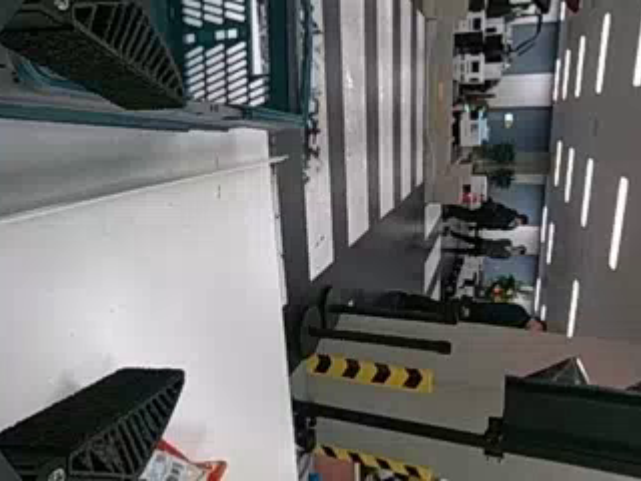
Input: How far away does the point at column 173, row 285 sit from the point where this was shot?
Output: 0.519 meters or so.
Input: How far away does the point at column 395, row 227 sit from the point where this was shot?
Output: 4.911 meters or so.
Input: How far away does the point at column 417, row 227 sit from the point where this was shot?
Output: 6.174 meters or so.
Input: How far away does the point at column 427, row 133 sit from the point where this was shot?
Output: 6.387 meters or so.
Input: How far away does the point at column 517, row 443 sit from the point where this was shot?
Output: 1.552 meters or so.
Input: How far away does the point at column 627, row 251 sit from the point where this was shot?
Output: 5.102 meters or so.
